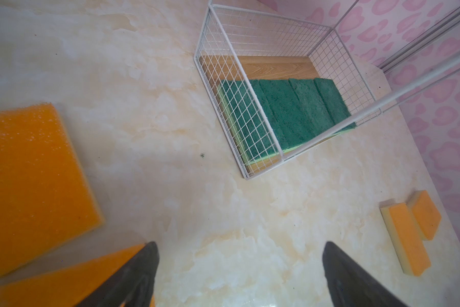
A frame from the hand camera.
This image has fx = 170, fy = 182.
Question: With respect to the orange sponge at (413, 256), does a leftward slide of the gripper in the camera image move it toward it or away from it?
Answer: away from it

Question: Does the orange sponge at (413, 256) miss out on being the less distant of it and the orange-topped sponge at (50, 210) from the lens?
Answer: yes

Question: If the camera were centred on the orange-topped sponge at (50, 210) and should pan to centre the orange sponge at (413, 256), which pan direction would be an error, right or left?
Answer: left

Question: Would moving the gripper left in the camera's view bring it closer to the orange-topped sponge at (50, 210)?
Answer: yes

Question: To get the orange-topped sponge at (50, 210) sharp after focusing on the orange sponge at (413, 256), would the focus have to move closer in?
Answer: yes

